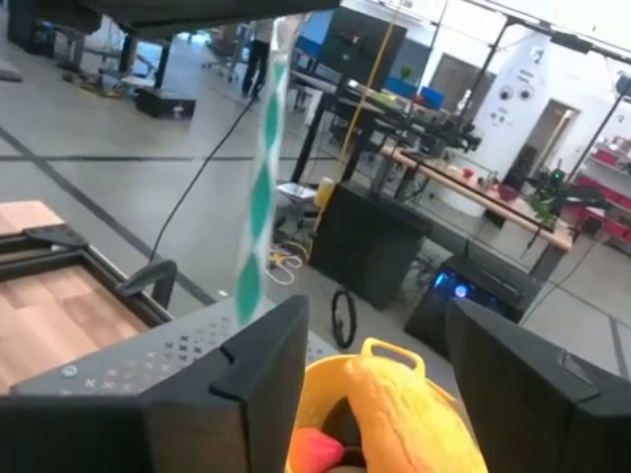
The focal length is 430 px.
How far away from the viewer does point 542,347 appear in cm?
7.4

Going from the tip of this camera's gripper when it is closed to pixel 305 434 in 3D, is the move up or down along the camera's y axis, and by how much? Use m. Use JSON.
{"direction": "down", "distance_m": 0.100}

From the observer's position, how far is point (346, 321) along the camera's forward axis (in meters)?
2.23

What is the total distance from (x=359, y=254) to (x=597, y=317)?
276.2 centimetres

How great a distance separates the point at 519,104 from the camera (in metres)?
4.44

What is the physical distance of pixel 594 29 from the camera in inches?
135.64

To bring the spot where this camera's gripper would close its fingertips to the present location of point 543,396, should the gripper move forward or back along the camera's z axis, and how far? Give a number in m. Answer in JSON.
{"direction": "back", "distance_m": 0.040}

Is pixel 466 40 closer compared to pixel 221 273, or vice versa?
pixel 221 273

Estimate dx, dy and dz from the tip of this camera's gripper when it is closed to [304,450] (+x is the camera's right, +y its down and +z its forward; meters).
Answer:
(-0.025, 0.102, 0.134)

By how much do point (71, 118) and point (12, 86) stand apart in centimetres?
64.3

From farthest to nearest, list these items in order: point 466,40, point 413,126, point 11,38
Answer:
point 11,38 > point 466,40 > point 413,126

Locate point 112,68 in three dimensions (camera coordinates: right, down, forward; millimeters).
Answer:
(-2230, -1850, 4850)

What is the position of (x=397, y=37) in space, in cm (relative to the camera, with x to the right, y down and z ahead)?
(55.5, -133.6, 281.9)

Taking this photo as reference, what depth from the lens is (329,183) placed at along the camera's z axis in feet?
9.67

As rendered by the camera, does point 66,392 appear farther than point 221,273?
No

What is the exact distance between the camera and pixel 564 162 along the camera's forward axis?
14.481 ft

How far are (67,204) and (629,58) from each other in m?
4.31

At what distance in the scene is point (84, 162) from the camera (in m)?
2.97

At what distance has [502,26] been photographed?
12.247ft

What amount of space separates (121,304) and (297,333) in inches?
22.83

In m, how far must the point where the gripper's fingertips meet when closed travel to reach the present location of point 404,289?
2.95

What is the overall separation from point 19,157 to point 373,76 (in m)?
2.29

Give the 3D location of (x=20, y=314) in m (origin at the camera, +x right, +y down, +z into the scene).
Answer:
(-0.346, 0.092, 0.522)

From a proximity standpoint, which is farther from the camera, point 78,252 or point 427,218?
point 427,218

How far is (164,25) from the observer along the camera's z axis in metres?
0.15

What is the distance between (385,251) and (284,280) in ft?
2.07

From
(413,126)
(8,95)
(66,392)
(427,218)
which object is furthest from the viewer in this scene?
(8,95)
